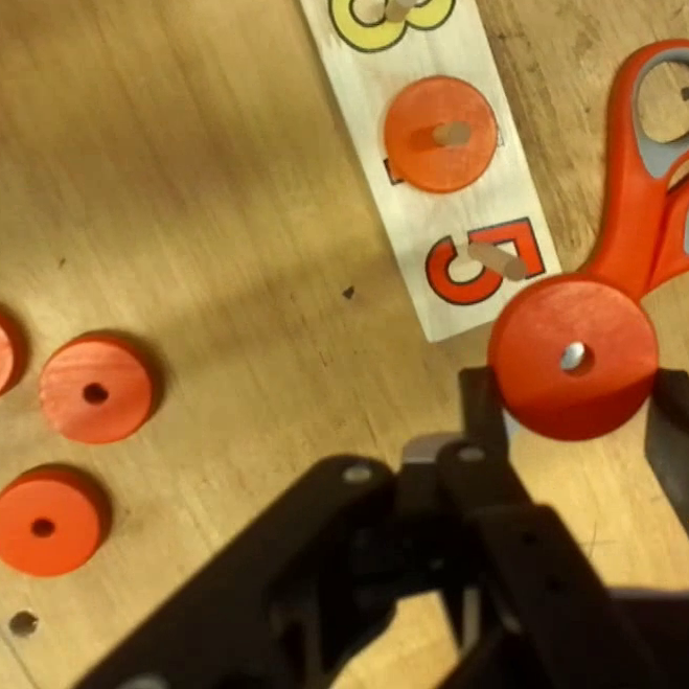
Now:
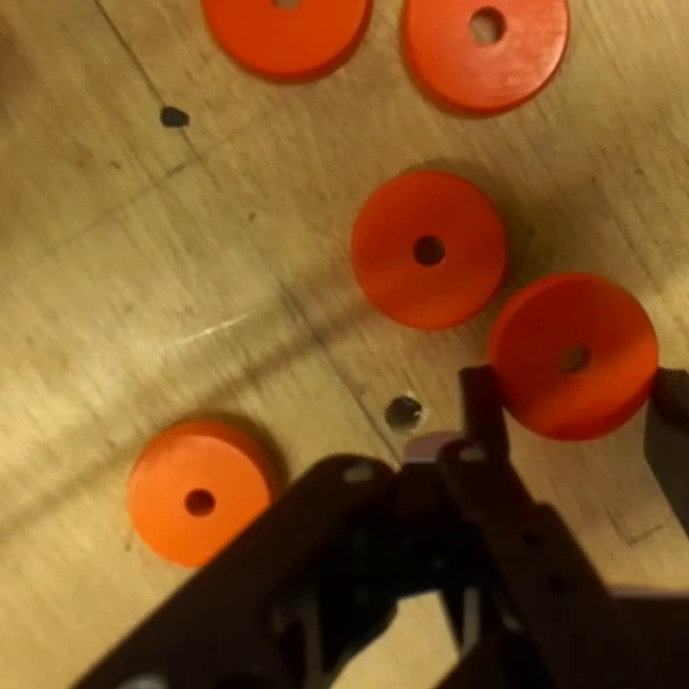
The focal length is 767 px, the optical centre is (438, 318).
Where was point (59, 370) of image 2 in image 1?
out of view
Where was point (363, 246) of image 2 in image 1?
out of view
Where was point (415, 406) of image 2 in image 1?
[33, 618]
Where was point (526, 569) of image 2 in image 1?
on the gripper
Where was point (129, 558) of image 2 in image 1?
out of view
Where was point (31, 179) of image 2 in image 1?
out of view
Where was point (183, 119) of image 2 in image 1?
out of view
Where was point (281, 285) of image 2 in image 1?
out of view
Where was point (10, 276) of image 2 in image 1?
out of view
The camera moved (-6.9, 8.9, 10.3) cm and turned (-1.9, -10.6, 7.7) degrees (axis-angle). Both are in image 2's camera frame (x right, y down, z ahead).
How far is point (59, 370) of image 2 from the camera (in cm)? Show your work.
Match in image 1: out of view, so can't triangulate
Depth by eye ≈ 18.4 cm
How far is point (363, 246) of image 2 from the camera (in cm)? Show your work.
Match in image 1: out of view, so can't triangulate
Depth by eye ≈ 17.0 cm
